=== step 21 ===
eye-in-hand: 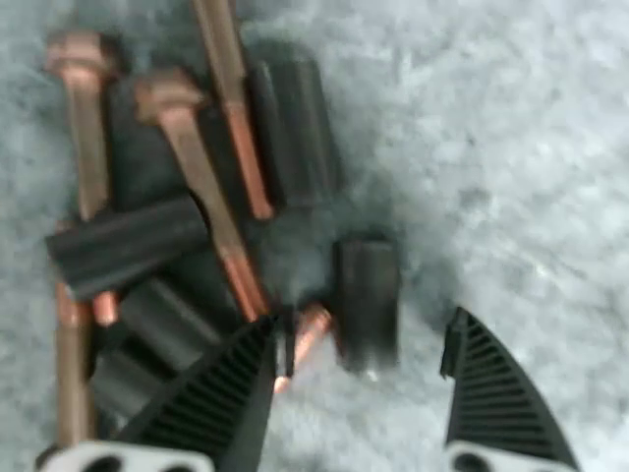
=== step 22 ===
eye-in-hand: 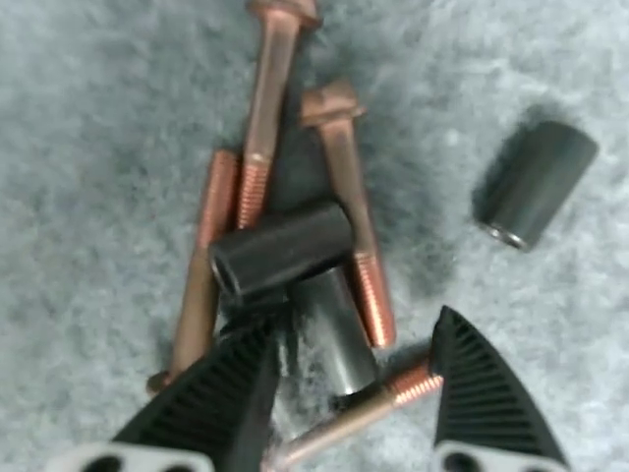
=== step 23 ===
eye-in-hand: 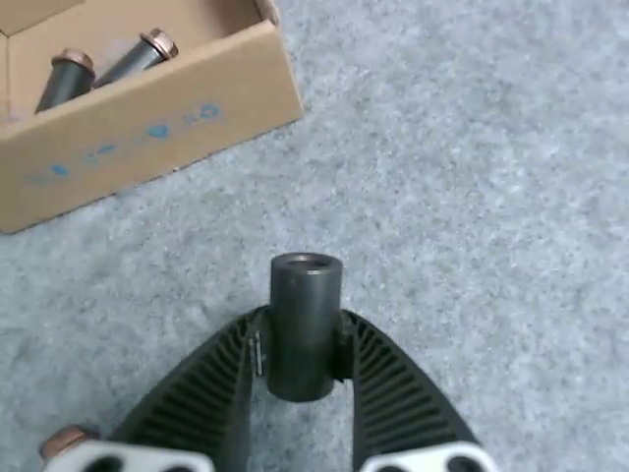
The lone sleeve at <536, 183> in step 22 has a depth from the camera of 12 centimetres.
